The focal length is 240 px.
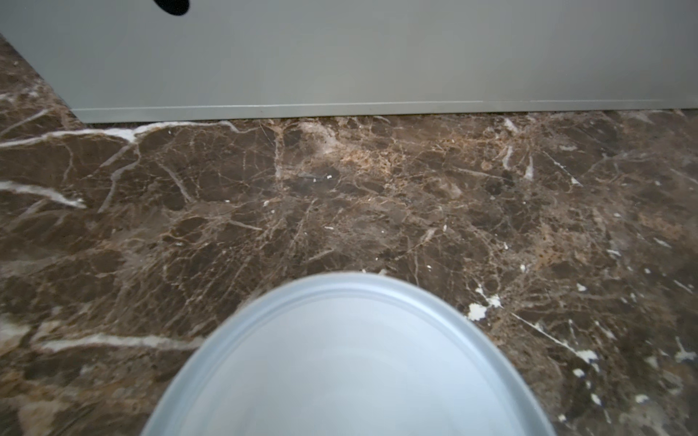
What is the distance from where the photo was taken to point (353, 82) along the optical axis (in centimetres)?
15.2

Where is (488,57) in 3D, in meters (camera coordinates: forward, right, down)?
(0.154, 0.090, -0.095)

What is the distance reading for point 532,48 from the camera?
0.507 ft

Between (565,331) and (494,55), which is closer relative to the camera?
(565,331)

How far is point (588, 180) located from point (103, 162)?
311 millimetres

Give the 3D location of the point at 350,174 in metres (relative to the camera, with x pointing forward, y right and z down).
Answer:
(0.151, 0.003, -0.025)

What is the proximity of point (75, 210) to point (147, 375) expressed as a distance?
3.41 inches

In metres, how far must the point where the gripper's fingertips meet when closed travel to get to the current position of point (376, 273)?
0.042

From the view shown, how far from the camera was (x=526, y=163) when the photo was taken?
175mm

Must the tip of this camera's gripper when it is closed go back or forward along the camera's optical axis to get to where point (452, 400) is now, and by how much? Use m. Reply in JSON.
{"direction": "back", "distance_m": 0.023}

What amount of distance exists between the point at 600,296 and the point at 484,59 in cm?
14.7

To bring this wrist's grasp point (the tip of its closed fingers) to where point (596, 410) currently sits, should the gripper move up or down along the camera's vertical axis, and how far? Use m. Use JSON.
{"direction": "down", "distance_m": 0.030}

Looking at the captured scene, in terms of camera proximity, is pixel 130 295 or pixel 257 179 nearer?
pixel 130 295

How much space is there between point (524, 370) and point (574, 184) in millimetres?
132

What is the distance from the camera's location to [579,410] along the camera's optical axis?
10.9 cm

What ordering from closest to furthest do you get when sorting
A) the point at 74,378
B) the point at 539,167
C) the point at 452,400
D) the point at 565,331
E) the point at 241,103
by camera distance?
the point at 452,400 < the point at 74,378 < the point at 565,331 < the point at 241,103 < the point at 539,167

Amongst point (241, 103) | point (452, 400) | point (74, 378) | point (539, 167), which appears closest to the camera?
point (452, 400)

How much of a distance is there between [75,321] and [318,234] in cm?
10.6

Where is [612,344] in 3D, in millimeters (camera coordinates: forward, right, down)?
(124, 135, 60)

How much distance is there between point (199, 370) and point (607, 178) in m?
0.278

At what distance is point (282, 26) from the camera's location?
0.120m

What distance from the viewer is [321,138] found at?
0.162m

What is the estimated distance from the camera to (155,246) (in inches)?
4.63

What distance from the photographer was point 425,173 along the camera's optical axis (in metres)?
0.159

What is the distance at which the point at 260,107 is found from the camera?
15.4 cm

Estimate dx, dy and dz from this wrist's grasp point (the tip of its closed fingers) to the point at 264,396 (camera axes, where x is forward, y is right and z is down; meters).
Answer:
(0.000, -0.031, 0.014)
